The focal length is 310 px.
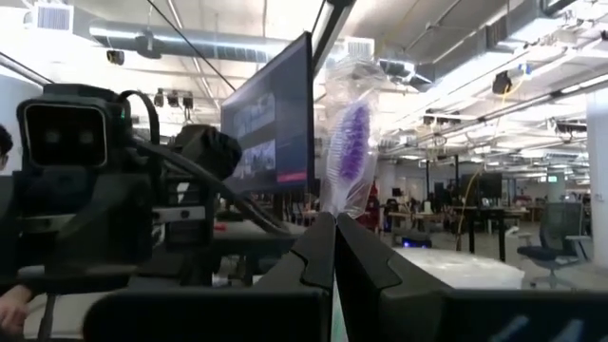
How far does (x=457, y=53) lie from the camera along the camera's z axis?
12.462 ft

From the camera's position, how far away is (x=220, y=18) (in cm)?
333.5

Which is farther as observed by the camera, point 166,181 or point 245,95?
point 245,95

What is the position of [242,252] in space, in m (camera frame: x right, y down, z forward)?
(-0.174, 0.230, 0.884)

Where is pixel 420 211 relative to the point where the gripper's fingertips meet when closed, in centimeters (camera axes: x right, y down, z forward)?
(198.7, 65.2, 512.7)

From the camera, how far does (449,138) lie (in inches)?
211.80

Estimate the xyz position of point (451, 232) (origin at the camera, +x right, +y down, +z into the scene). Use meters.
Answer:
(2.384, 0.967, 4.919)

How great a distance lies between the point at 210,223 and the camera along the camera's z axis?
9.14 inches

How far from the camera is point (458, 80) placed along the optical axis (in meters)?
4.249

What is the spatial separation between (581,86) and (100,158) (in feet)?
17.965

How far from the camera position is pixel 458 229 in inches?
186.10

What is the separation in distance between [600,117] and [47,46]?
7326 mm

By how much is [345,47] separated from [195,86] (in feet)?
8.586

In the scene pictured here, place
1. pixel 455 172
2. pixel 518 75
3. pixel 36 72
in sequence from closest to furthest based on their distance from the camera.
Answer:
1. pixel 36 72
2. pixel 518 75
3. pixel 455 172

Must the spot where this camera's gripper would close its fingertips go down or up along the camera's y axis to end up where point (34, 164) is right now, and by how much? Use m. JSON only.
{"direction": "up", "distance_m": 0.023}

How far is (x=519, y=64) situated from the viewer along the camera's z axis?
4095 millimetres

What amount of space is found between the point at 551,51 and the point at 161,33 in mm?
4536

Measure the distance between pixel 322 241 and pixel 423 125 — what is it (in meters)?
5.878

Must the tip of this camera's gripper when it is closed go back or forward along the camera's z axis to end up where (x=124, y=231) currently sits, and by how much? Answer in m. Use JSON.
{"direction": "forward", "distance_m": 0.081}

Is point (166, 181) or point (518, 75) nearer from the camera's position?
point (166, 181)

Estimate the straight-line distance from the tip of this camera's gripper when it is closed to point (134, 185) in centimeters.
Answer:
14.7

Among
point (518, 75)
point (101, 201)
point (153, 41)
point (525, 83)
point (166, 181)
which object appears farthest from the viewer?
point (525, 83)

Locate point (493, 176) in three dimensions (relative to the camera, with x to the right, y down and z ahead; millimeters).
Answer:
(2656, 59, 4266)

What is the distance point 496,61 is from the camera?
371.3cm

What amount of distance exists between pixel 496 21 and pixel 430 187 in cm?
276.4

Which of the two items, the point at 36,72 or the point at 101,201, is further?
the point at 36,72

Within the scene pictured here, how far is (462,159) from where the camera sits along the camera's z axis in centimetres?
530.7
